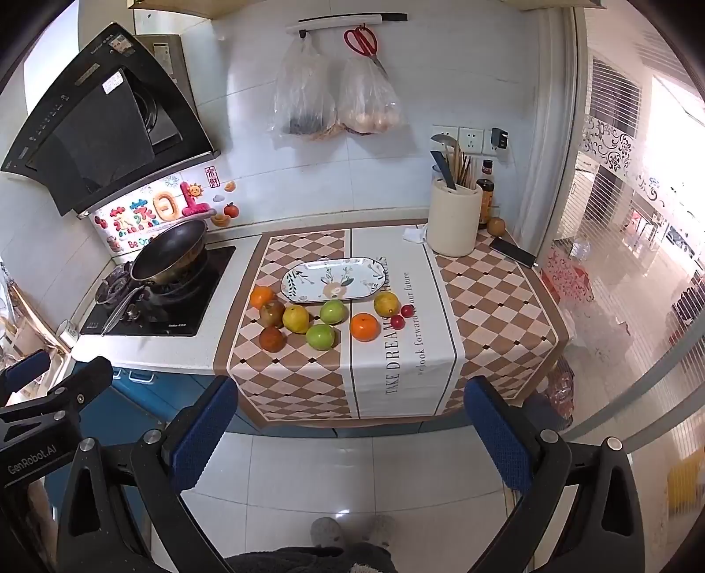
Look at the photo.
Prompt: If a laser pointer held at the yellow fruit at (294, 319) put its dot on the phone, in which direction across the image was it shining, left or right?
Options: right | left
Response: right

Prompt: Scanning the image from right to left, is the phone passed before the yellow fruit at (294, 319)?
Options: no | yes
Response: yes

